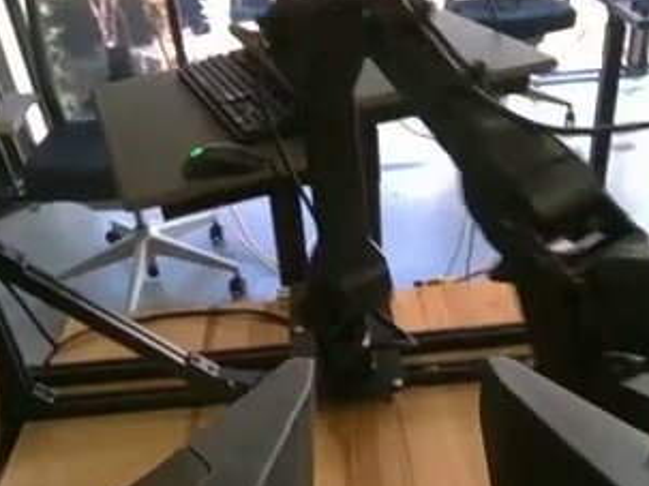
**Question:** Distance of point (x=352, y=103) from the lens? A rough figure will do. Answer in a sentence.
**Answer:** From the lens, point (x=352, y=103) is about 60 cm away.

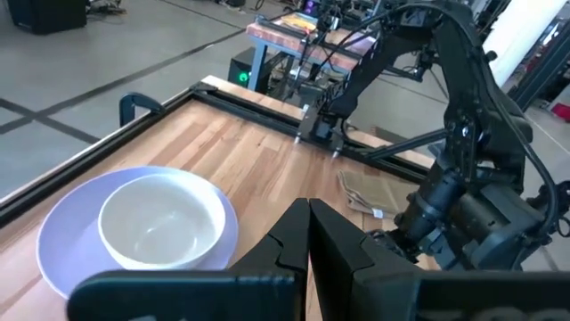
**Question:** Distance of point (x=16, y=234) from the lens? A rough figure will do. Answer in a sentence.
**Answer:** From the lens, point (x=16, y=234) is about 37 cm away.

